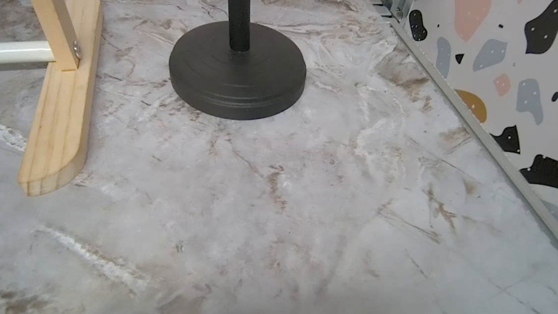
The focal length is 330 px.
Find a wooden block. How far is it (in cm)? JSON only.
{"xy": [55, 155], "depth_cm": 19.5}
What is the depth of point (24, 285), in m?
0.16
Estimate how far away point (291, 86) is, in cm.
25.3
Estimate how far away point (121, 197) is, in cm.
19.5
